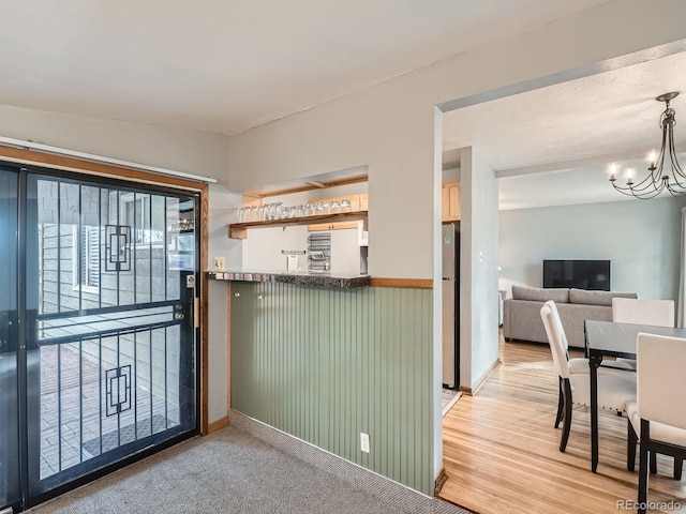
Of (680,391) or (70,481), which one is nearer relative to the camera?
(680,391)

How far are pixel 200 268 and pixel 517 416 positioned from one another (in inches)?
119

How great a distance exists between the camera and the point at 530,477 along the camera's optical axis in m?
2.19

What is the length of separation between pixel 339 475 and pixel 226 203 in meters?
2.22

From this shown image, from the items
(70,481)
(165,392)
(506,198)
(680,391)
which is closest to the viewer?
(680,391)

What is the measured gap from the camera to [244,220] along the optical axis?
290cm

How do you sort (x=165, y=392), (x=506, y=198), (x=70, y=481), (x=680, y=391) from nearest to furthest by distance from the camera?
(x=680, y=391) → (x=70, y=481) → (x=165, y=392) → (x=506, y=198)

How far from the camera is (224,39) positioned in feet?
4.95

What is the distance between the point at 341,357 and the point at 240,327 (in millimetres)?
1066

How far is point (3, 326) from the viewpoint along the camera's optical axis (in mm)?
1886

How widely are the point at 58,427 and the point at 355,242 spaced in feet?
11.3

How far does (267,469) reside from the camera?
2.31 m

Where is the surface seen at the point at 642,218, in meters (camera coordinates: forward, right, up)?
(6.81, 5.96, 0.76)

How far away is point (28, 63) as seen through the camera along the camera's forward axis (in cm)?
156

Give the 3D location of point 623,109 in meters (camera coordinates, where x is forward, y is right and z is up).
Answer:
(2.72, 2.22, 1.17)

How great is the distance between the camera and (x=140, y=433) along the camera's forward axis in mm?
2463

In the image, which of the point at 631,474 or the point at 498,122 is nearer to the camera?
the point at 631,474

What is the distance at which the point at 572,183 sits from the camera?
212 inches

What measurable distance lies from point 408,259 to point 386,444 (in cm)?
112

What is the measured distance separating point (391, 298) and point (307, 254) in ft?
10.5

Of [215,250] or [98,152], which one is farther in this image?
[215,250]

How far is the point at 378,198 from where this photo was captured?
6.82 feet

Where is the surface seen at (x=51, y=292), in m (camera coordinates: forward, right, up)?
(2.05, -1.74, -0.22)
